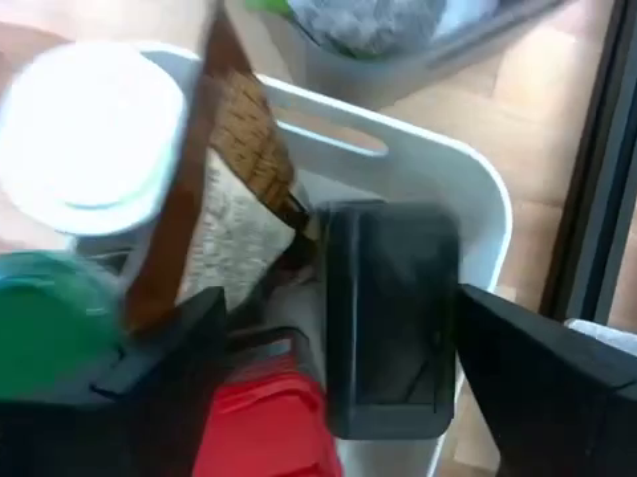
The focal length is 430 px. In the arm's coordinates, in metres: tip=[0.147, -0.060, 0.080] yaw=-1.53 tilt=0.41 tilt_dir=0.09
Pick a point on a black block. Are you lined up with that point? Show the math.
Black block: at (389, 318)
Where the gripper would land: (349, 309)
Offset right in the picture ≈ 0.009 m
Offset up in the picture ≈ -0.002 m
Picture right, in the arm's axes = (cos(yaw), sin(yaw)) = (cos(-1.53), sin(-1.53)) = (0.041, -0.999)
Picture up, in the arm's axes = (-sin(yaw), cos(yaw)) = (0.999, 0.041)
Move = offset right · picture right + offset up · picture up = 0.009 · (0.041, -0.999) + (-0.002) · (0.999, 0.041) = (-0.002, -0.009) m
Target = tip + move = (0.147, -0.060) + (-0.002, -0.009) = (0.145, -0.069) m
Length of the move = √((-0.002)² + (-0.009)²) = 0.009 m
Lined up (within 0.02 m)? 0.009 < 0.02, so yes
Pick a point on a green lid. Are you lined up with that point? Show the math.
Green lid: at (19, 333)
Where the gripper would land: (349, 309)
Offset right in the picture ≈ -0.073 m
Offset up in the picture ≈ -0.004 m
Picture right, in the arm's axes = (cos(yaw), sin(yaw)) = (cos(-1.53), sin(-1.53)) = (0.041, -0.999)
Picture up, in the arm's axes = (-sin(yaw), cos(yaw)) = (0.999, 0.041)
Move = offset right · picture right + offset up · picture up = -0.073 · (0.041, -0.999) + (-0.004) · (0.999, 0.041) = (-0.007, 0.073) m
Target = tip + move = (0.147, -0.060) + (-0.007, 0.073) = (0.140, 0.013) m
Length of the move = √((-0.007)² + 0.073²) = 0.073 m
Lined up (within 0.02 m)? 0.073 ≥ 0.02, so no
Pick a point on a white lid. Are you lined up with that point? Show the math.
White lid: at (85, 133)
Where the gripper would land: (349, 309)
Offset right in the picture ≈ -0.060 m
Offset up in the picture ≈ 0.040 m
Picture right, in the arm's axes = (cos(yaw), sin(yaw)) = (cos(-1.53), sin(-1.53)) = (0.041, -0.999)
Picture up, in the arm's axes = (-sin(yaw), cos(yaw)) = (0.999, 0.041)
Move = offset right · picture right + offset up · picture up = -0.060 · (0.041, -0.999) + 0.040 · (0.999, 0.041) = (0.038, 0.062) m
Target = tip + move = (0.147, -0.060) + (0.038, 0.062) = (0.185, 0.002) m
Length of the move = √(0.038² + 0.062²) = 0.073 m
Lined up (within 0.02 m)? 0.073 ≥ 0.02, so no
